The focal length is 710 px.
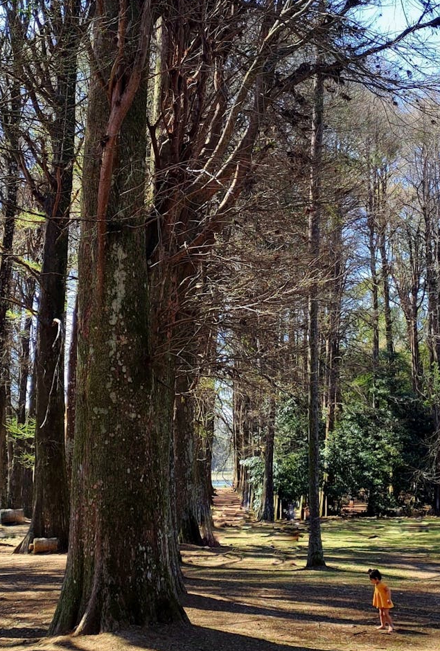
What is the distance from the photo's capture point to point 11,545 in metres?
17.4

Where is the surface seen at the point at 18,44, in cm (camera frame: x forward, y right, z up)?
(747, -210, 292)

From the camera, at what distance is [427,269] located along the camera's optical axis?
34103 mm

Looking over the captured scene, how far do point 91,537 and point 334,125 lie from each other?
1553 centimetres

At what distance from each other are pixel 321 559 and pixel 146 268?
9.24 metres

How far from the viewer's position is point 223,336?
10983 mm

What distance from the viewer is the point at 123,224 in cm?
767

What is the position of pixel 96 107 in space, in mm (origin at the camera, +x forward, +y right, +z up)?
(8041, -1386, 2448)

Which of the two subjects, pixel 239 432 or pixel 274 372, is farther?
pixel 239 432

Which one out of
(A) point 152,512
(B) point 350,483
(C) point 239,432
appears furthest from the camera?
(B) point 350,483

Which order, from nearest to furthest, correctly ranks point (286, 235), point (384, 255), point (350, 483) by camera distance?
1. point (286, 235)
2. point (350, 483)
3. point (384, 255)

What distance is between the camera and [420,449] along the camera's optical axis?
30413 millimetres

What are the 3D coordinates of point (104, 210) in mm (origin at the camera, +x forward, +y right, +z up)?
(7559, -1226, 1222)

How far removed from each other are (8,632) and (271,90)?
292 inches

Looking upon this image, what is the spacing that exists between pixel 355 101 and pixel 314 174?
8923mm

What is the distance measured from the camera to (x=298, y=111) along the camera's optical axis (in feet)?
42.4

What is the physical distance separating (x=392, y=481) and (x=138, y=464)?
80.5 feet

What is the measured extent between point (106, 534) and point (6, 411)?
23.9 meters

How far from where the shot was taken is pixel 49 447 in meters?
14.9

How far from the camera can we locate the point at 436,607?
10.7 metres

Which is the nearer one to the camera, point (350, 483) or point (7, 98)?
point (7, 98)

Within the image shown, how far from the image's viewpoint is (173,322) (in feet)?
25.9

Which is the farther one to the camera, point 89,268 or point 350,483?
point 350,483
